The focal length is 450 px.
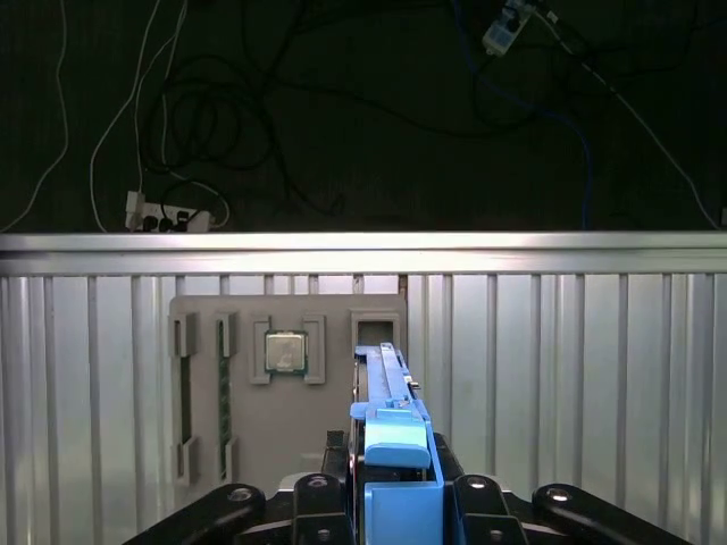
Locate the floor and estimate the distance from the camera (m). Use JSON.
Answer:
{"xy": [398, 136], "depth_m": 1.233}

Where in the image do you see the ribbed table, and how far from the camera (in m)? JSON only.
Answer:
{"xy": [568, 376], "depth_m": 0.407}

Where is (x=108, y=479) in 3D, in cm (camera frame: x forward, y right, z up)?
(40.7, -23.4, -18.5)

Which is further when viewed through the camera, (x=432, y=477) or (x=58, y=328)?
(x=58, y=328)

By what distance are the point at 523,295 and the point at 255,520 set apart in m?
0.349

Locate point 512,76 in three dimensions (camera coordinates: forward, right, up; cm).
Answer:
(122.8, 41.1, 55.6)

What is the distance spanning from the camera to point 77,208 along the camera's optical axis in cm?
124.2

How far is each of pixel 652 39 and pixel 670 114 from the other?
8.30 inches

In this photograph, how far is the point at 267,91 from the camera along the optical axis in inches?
48.36

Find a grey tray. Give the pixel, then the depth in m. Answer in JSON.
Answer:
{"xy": [290, 436], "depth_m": 0.396}

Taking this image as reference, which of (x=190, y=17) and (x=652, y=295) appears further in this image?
(x=190, y=17)

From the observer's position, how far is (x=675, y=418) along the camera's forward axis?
409 mm

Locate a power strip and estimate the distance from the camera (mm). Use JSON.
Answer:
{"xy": [172, 215], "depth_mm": 1212}

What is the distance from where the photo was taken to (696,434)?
1.343 feet

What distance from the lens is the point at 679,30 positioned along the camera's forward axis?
48.14 inches

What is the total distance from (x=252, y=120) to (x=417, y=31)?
1.687ft

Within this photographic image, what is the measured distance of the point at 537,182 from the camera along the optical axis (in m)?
1.243

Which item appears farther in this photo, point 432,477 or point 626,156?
point 626,156

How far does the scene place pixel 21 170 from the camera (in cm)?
124.4

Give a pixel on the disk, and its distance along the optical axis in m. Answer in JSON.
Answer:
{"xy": [385, 392], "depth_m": 0.164}

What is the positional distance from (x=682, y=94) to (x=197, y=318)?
56.59 inches

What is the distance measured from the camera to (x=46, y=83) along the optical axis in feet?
4.063
